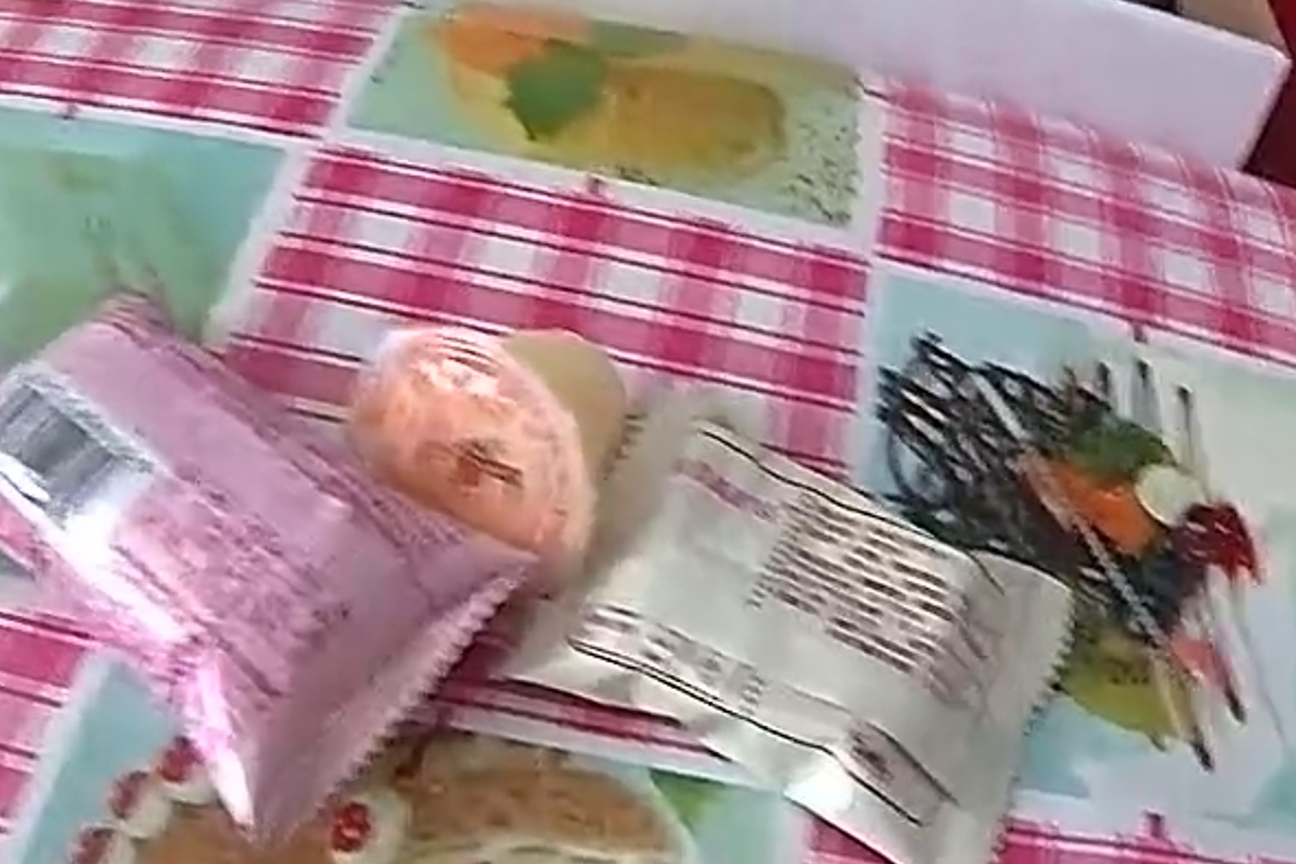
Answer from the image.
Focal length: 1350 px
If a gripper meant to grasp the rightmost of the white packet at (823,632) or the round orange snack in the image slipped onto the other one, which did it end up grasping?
the round orange snack
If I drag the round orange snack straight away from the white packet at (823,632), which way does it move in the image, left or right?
left
